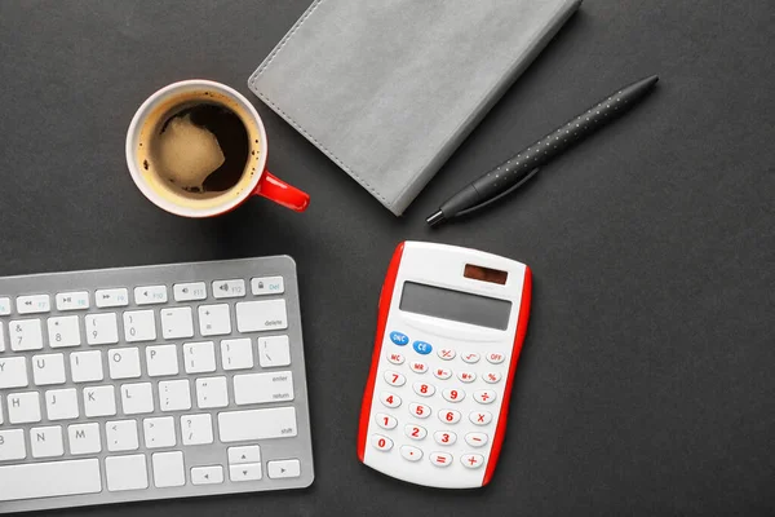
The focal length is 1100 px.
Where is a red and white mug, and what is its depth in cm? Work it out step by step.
Location: (212, 199)
Edge pixels: (133, 118), (306, 206)
Size in the image = √((306 − 133)² + (206 − 118)²) = 194 px
True size ≈ 9.2 cm
Distance = focal length × true size ÷ size in the image = 1100 × 9.2 ÷ 194 = 52.2 cm
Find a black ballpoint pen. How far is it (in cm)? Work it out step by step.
Location: (537, 155)
Edge pixels: (429, 222), (656, 78)
Size in the image = √((656 − 429)² + (222 − 78)²) = 269 px
True size ≈ 13.7 cm
Distance = focal length × true size ÷ size in the image = 1100 × 13.7 ÷ 269 = 56.0 cm
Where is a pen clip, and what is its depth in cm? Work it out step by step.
Location: (499, 195)
Edge pixels: (456, 216), (539, 167)
Size in the image = √((539 − 456)² + (216 − 167)²) = 96 px
True size ≈ 4.9 cm
Distance = focal length × true size ÷ size in the image = 1100 × 4.9 ÷ 96 = 56.1 cm
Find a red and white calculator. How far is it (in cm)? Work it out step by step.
Location: (443, 363)
Edge pixels: (420, 482), (466, 250)
Size in the image = √((466 − 420)² + (482 − 250)²) = 237 px
True size ≈ 12.0 cm
Distance = focal length × true size ÷ size in the image = 1100 × 12.0 ÷ 237 = 55.7 cm
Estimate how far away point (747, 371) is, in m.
0.574
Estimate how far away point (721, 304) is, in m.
0.573
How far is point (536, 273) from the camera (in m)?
0.569
